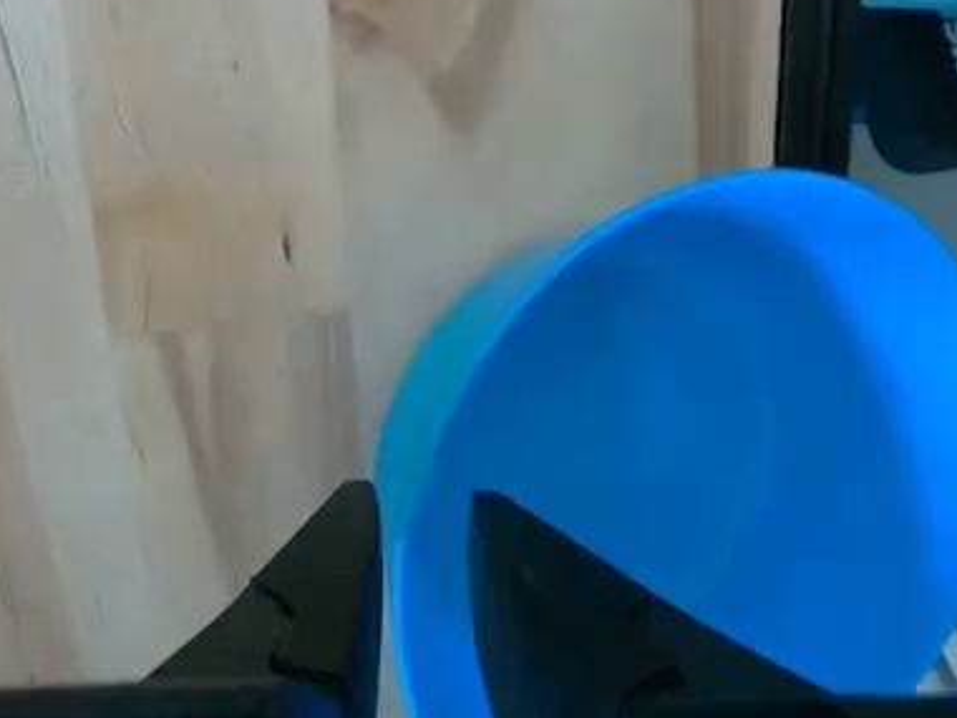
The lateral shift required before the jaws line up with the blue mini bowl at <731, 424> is 6.9 centimetres to the right.
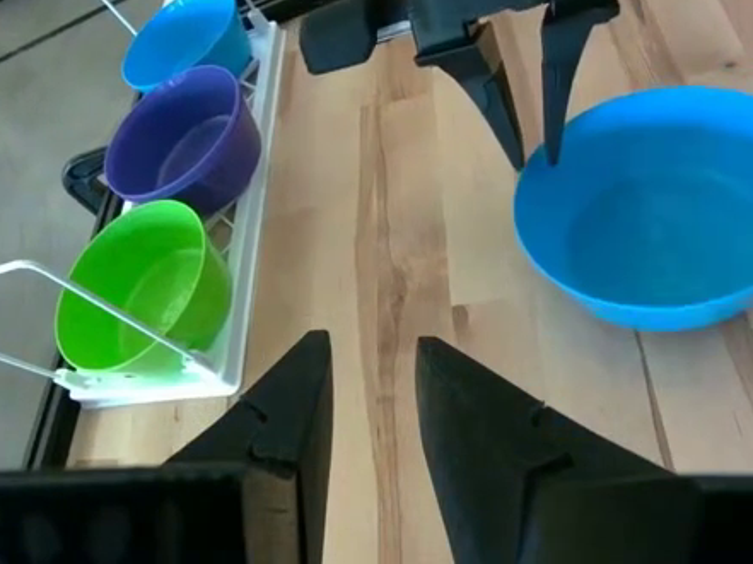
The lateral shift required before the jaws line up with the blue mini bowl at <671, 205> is 16.1 centimetres to the right.
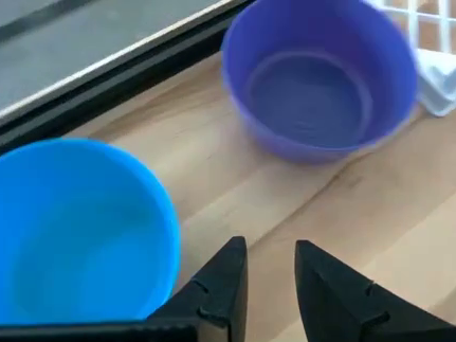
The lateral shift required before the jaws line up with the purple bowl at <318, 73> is 4.5 centimetres to the right.
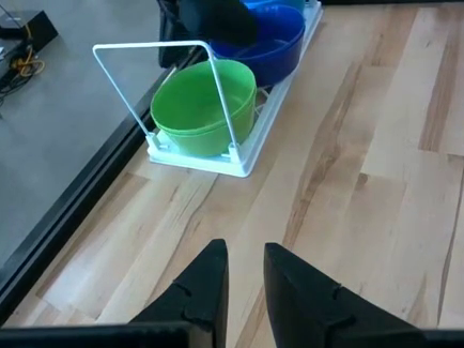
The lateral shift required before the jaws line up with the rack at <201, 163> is 2.9 centimetres to the left.
